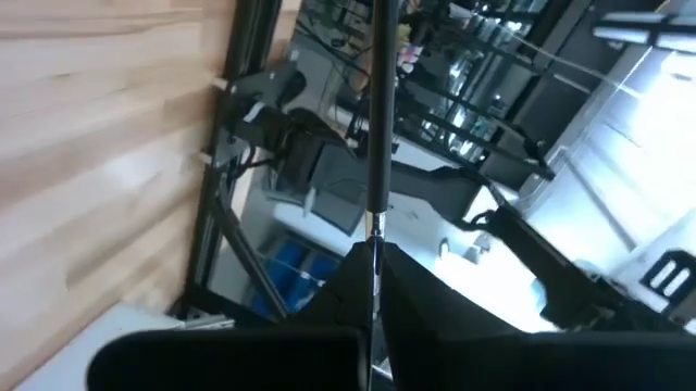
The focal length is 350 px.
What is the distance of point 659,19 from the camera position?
2309mm

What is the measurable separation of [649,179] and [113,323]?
3624 mm

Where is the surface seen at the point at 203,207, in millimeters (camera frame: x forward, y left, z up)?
(533, 222, -14)

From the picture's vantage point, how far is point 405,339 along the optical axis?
0.075m

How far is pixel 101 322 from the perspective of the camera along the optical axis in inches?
15.99

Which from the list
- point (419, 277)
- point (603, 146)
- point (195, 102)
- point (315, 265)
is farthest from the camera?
point (315, 265)

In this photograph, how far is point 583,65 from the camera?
148.56 inches

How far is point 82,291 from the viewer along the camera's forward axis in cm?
35.9

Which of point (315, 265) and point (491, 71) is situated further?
point (315, 265)

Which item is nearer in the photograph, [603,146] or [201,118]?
[201,118]

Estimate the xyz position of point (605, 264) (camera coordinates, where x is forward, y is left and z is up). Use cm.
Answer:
(287.4, -210.1, -54.1)

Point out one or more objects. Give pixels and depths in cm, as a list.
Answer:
- thin dark paintbrush (378,129): 9.9 cm

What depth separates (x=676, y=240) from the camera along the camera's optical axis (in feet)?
7.905

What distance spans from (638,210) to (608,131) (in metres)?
1.060

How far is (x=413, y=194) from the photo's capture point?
0.537 m

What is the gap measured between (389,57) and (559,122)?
15.608 feet

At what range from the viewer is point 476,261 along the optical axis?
4360mm

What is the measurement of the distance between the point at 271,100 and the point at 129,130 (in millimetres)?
248
